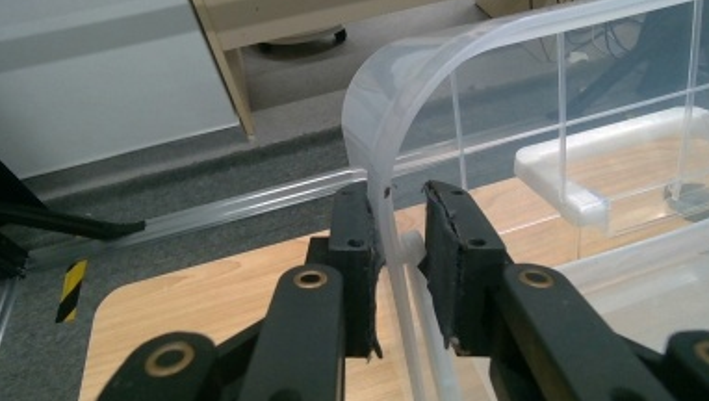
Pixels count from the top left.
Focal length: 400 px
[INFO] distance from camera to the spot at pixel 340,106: 149.0 cm
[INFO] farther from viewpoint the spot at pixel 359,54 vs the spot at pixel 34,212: The spot at pixel 359,54
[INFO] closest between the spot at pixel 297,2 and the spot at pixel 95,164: The spot at pixel 297,2
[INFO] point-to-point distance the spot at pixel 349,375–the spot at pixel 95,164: 136.2 cm
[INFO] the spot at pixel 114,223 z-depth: 117.8 cm
